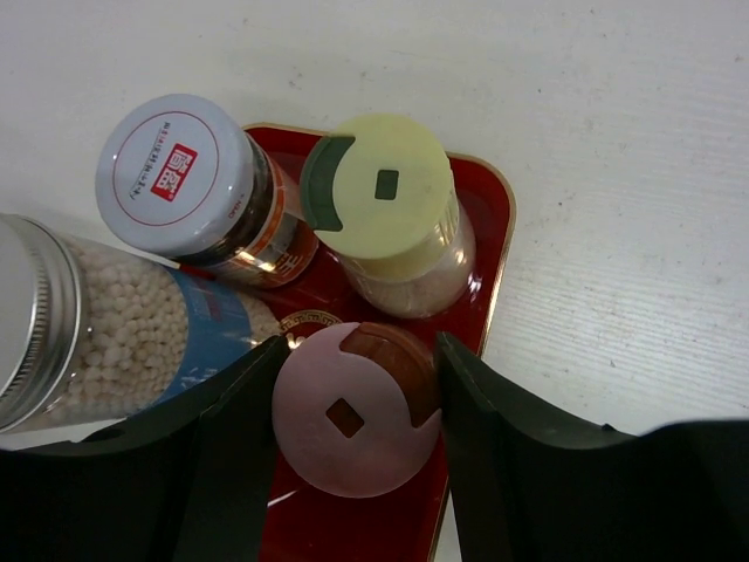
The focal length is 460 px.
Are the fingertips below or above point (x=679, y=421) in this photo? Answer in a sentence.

In the photo, the fingertips are above point (x=679, y=421).

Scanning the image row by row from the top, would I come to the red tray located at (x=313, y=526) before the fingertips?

No.

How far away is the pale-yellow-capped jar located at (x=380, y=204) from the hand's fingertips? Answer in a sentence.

The distance separating the pale-yellow-capped jar located at (x=380, y=204) from the fingertips is 5 centimeters.

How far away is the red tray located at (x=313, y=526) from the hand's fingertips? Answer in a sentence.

The distance separating the red tray located at (x=313, y=526) from the fingertips is 13 centimeters.

